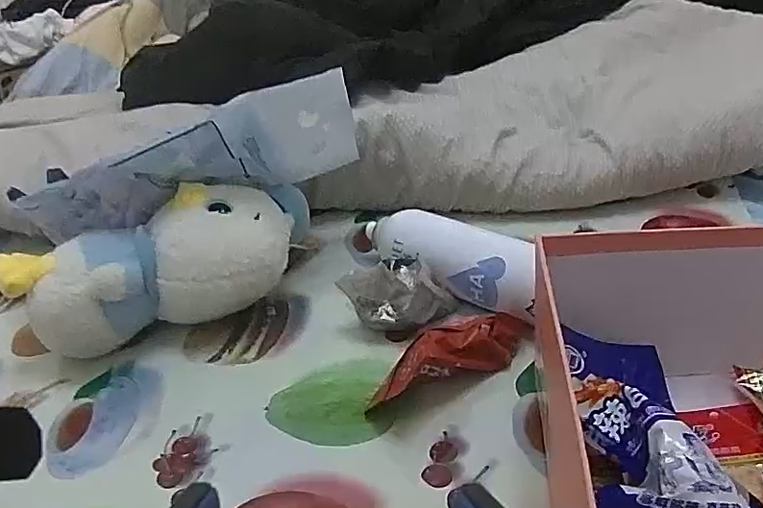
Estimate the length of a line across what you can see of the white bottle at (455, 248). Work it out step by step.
True size ≈ 5.3 cm
Edges: (445, 284), (464, 223)
Size in the image = sqrt((464 - 445)^2 + (284 - 223)^2) = 64 px
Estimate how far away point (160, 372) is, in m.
0.562
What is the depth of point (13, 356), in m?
0.612
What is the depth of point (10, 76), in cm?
176.5
